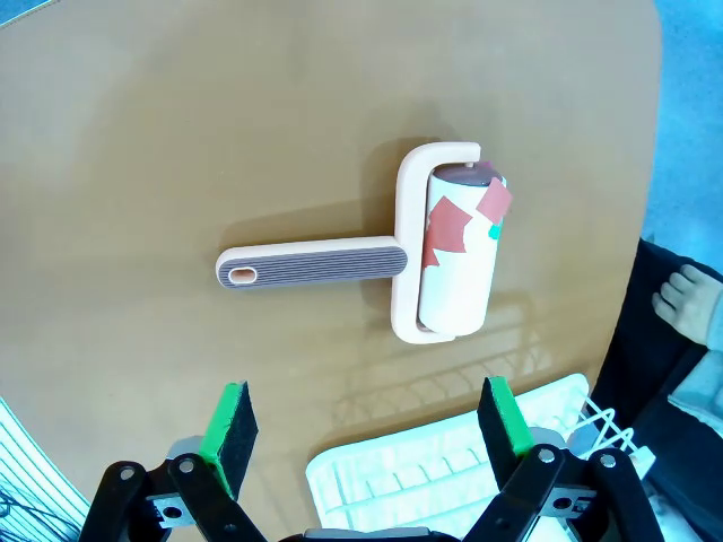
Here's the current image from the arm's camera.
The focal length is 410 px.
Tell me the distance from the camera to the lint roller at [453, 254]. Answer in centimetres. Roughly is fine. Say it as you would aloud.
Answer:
twenty-three centimetres
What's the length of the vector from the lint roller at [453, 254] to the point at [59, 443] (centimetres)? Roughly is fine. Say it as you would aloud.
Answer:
thirty-six centimetres
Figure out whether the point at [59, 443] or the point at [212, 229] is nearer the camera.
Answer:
the point at [212, 229]
